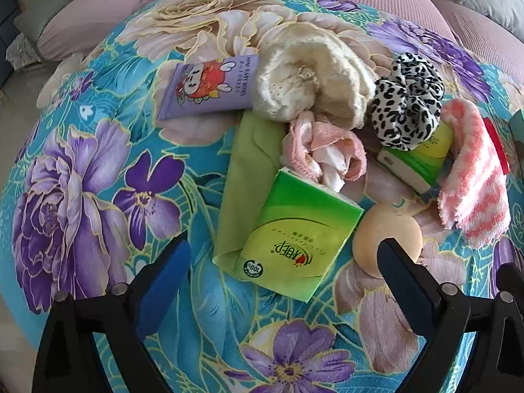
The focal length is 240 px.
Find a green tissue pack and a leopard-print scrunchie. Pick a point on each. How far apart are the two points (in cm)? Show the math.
Green tissue pack: at (305, 224), depth ≈ 11.3 cm
Leopard-print scrunchie: at (407, 104), depth ≈ 13.3 cm
Offset across the image ≈ 10.0 cm
Depth offset = 13.3 - 11.3 = 2.0 cm
Distance = sqrt(offset across the image^2 + depth offset^2) = sqrt(10.0^2 + 2.0^2) = 10.2 cm
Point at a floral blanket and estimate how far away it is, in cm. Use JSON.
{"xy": [103, 183], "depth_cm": 15.6}
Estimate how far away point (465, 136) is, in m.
0.127
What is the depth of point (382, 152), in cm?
16.0
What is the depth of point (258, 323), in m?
0.122
